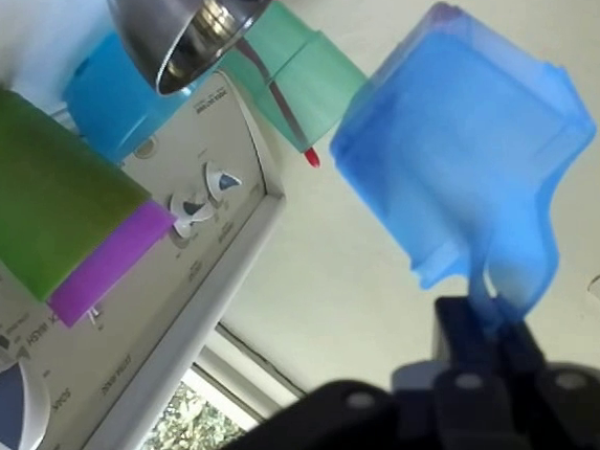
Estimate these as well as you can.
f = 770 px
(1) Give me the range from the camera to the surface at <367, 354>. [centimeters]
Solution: 100.6 centimeters
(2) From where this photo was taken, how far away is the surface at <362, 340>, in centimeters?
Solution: 100.1 centimeters
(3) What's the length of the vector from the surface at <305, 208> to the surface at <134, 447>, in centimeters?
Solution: 50.7 centimeters
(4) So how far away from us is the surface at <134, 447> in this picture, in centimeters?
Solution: 47.9 centimeters
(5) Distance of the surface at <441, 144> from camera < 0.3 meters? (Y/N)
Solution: Y
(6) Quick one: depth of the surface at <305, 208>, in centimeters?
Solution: 94.8 centimeters
